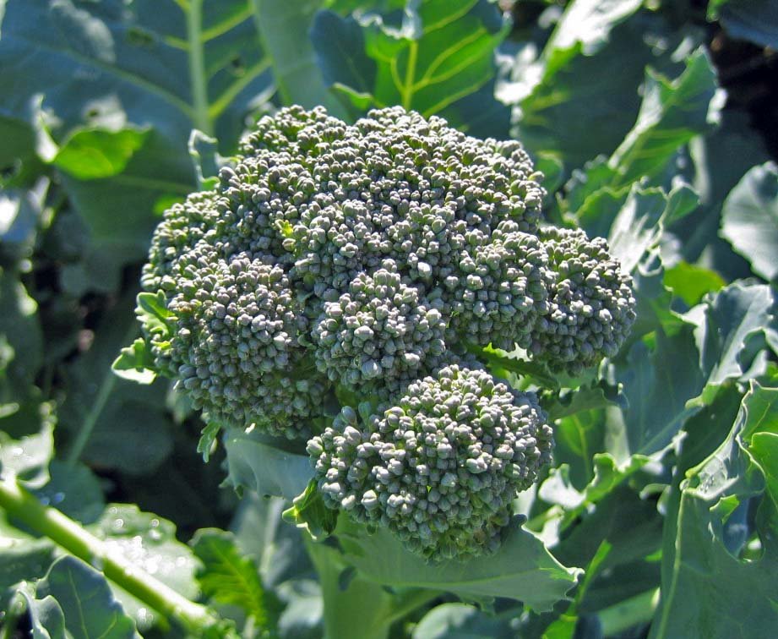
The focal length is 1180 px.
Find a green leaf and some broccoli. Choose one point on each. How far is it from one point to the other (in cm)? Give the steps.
Green leaf: at (462, 577), depth ≈ 30.5 cm
Broccoli: at (382, 313), depth ≈ 28.5 cm
Offset across the image ≈ 7.1 cm
Depth offset = 30.5 − 28.5 = 2.0 cm
Distance = √(offset across the image² + depth offset²) = √(7.1² + 2.0²) = 7.4 cm
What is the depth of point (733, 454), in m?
0.30
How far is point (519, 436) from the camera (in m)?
0.28
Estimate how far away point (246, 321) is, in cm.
28.9
